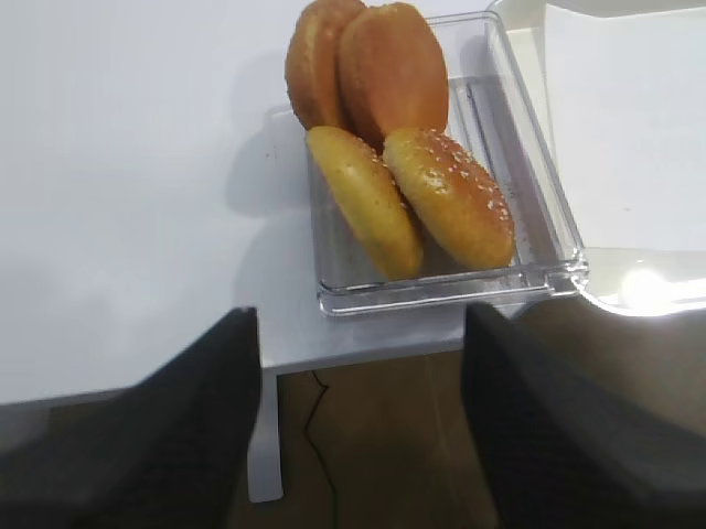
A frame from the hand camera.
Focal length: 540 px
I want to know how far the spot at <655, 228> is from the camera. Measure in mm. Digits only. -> 331
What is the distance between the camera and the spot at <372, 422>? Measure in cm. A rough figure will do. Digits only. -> 107
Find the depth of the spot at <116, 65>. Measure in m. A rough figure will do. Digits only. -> 0.44
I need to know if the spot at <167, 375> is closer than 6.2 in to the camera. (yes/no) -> Yes.
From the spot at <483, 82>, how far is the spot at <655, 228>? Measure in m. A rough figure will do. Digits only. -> 0.16
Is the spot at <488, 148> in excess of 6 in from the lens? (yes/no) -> Yes.
